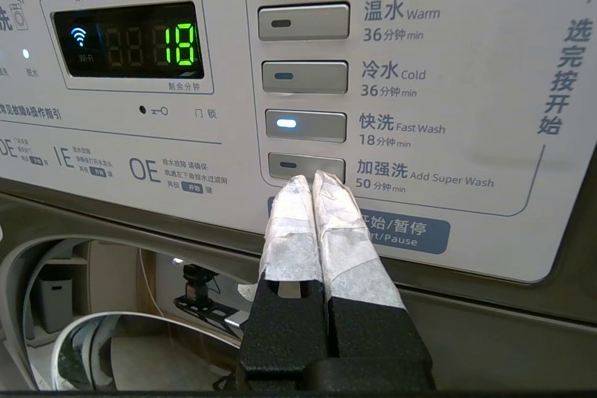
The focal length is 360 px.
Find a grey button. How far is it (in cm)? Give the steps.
Position in the image: (310, 78)
Opposite edges: (262, 77), (347, 77)
Size in the image = 347 − 262 = 85 px
Actual size ≈ 3.0 cm
Distance from the camera = focal length × actual size ÷ size in the image = 360 × 3.0 ÷ 85 = 12.7 cm
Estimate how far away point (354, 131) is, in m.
0.12
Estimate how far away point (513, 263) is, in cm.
12.3
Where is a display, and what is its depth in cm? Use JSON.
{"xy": [126, 42], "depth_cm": 14.5}
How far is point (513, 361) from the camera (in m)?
0.14
